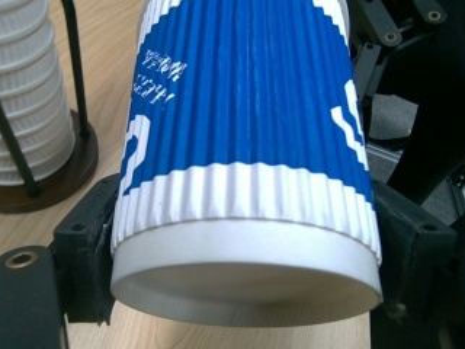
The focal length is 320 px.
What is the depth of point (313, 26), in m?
0.073
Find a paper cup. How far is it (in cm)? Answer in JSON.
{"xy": [246, 240], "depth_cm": 5.2}
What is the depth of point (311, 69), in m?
0.068
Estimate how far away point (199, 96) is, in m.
0.063
